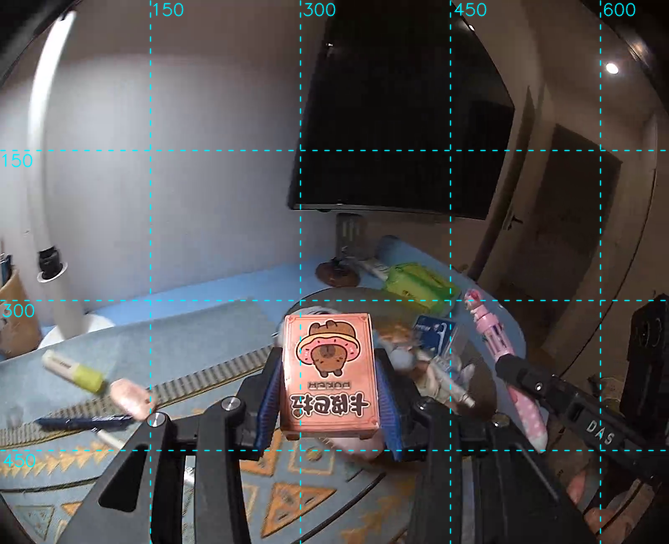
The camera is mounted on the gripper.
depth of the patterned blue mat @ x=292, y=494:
17.3 cm
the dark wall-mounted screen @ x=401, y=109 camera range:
32.8 cm
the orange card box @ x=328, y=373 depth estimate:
10.5 cm
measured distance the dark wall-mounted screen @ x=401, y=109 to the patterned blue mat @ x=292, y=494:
51.7 cm
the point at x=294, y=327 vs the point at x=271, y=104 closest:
the point at x=294, y=327
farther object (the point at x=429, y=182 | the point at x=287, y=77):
the point at x=429, y=182
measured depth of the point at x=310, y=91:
24.6 cm
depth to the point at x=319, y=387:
10.1 cm
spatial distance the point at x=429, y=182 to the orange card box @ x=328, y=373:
51.0 cm
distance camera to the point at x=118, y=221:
25.1 cm
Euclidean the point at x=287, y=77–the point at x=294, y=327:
37.3 cm
